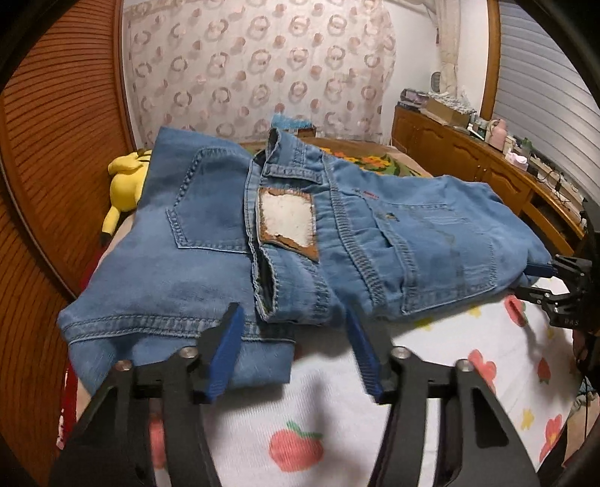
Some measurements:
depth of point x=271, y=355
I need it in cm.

11.3 cm, roughly.

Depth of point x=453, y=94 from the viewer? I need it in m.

I'd estimate 1.146 m.

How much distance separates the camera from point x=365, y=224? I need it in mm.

Its depth is about 169 mm.

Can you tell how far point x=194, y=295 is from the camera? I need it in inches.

It's about 4.3 in away.

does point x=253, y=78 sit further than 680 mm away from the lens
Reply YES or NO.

YES.

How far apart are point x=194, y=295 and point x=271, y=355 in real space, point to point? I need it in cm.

My estimate is 5.1 cm.

